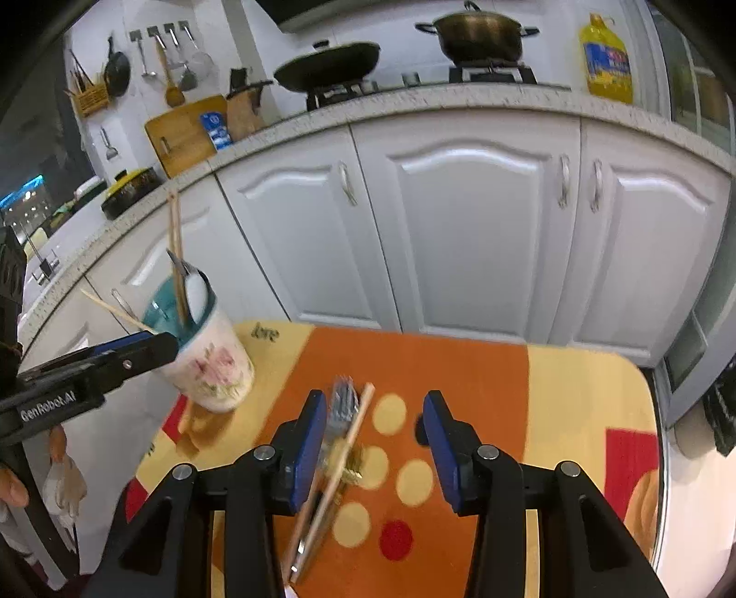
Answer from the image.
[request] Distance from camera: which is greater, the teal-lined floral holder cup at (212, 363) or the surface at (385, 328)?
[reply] The more distant is the surface at (385, 328).
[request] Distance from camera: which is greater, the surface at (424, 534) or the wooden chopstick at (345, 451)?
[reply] The more distant is the wooden chopstick at (345, 451).
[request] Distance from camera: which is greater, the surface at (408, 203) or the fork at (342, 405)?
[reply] The more distant is the surface at (408, 203).
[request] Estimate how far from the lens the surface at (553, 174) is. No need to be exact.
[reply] Maybe 39 cm.
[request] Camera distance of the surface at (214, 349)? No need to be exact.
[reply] 26 cm or so.
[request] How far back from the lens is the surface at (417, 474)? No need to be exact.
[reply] 21 cm, roughly.
